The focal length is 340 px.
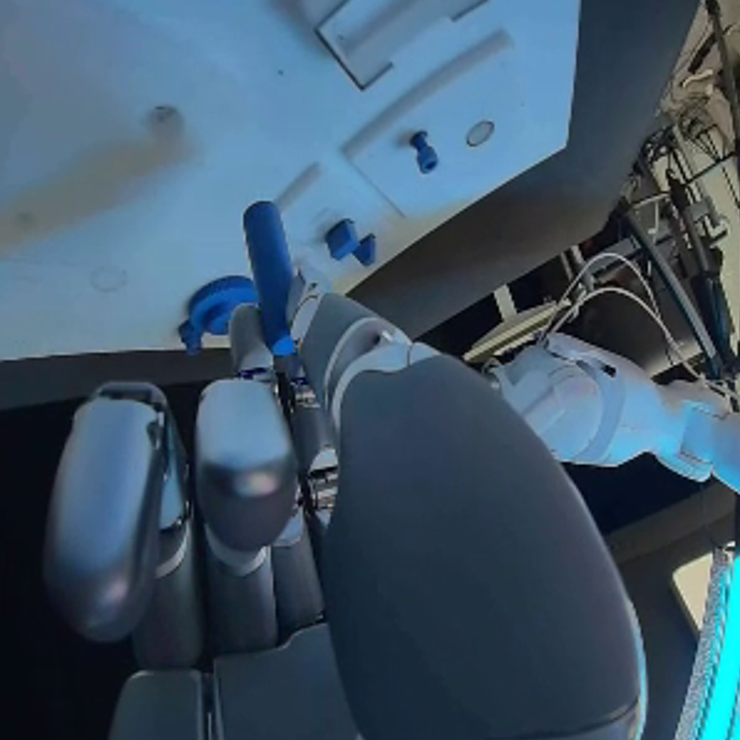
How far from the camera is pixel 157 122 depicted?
120mm

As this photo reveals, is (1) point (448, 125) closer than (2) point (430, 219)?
Yes

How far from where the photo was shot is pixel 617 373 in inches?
11.37

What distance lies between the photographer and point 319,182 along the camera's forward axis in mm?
209

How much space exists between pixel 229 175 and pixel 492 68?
0.161m

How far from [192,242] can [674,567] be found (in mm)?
3062

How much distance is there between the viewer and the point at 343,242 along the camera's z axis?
0.820 feet

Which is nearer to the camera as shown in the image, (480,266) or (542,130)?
(542,130)

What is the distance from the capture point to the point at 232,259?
0.788ft

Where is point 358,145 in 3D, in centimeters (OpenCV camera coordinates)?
(-0.8, -11.2, 19.3)

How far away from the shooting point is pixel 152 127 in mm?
121

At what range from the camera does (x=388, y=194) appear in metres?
0.246

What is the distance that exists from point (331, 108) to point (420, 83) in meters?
0.052

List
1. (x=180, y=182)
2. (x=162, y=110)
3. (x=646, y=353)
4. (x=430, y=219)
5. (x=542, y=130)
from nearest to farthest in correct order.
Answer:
(x=162, y=110) → (x=180, y=182) → (x=542, y=130) → (x=430, y=219) → (x=646, y=353)

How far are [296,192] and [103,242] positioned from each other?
0.122 m

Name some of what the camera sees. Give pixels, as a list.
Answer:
- slim blue peg (266, 252)

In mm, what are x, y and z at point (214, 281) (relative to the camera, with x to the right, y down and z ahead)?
(-123, -58, 250)

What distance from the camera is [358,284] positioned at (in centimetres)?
39.0
